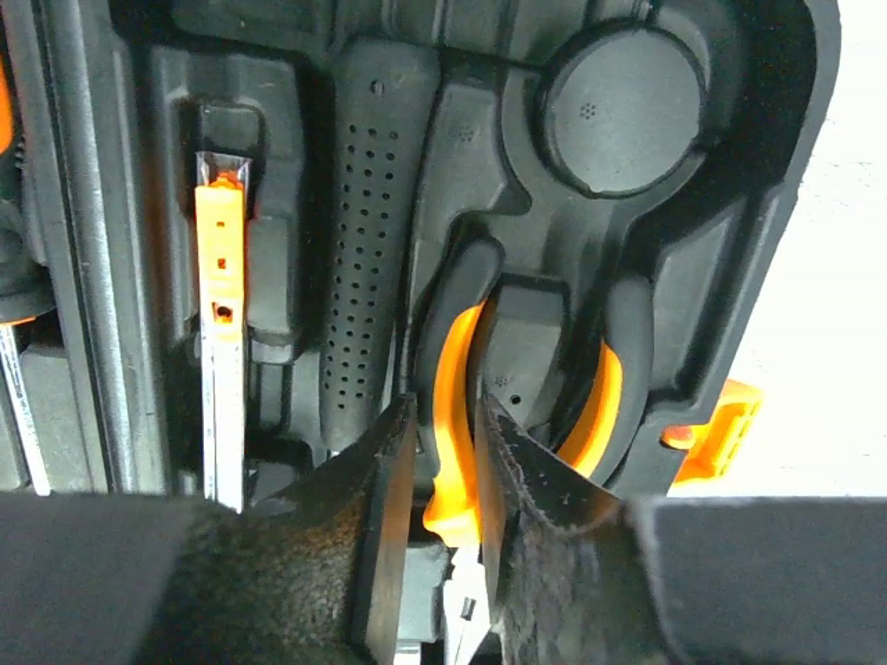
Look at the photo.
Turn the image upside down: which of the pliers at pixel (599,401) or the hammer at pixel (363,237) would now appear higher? the pliers
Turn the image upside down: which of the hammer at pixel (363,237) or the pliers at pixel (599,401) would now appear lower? the hammer
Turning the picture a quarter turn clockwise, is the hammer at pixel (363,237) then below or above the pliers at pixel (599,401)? above
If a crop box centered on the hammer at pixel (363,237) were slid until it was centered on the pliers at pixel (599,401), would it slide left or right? right
